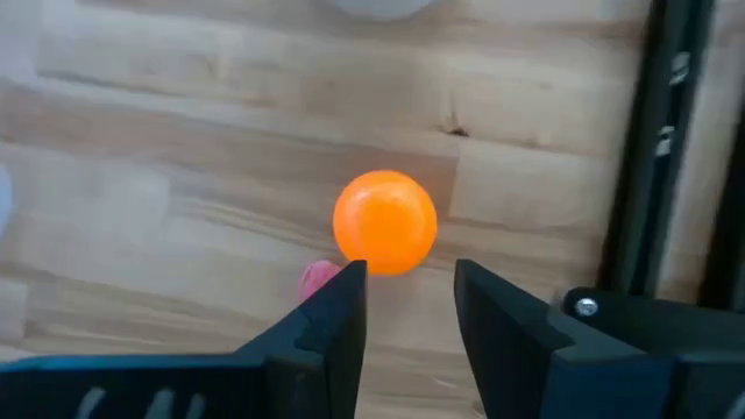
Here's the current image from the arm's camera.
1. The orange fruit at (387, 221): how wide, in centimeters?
Roughly 5.1 centimeters
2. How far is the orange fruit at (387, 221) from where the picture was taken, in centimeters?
Roughly 17.5 centimeters
